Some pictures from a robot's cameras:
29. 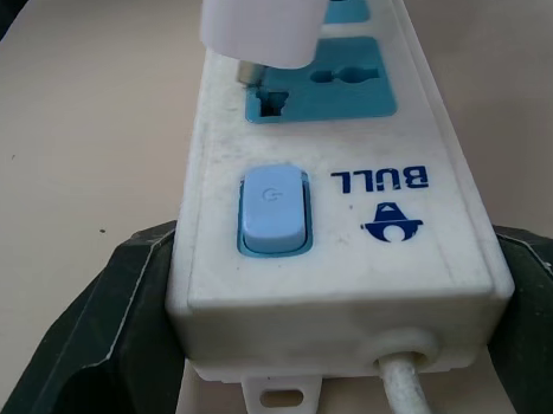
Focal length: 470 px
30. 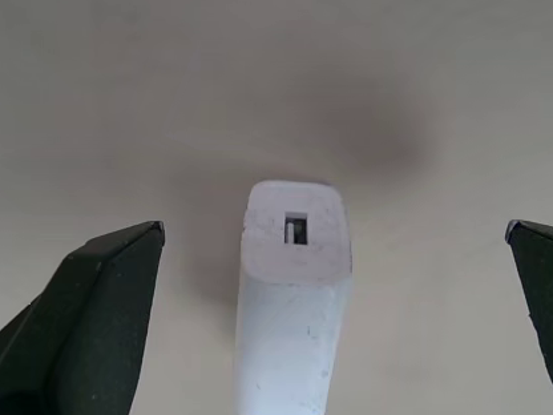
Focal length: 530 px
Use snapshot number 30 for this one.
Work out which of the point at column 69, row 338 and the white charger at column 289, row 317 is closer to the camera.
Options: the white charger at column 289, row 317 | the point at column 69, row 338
the point at column 69, row 338

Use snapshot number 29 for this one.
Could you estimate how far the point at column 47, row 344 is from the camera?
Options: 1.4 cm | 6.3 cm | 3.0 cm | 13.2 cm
6.3 cm

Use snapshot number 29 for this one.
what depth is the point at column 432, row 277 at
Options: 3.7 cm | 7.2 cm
7.2 cm

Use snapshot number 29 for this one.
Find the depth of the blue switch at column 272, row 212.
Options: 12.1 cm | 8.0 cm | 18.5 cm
8.0 cm

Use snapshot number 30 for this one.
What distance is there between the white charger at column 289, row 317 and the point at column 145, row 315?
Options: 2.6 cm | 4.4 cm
2.6 cm

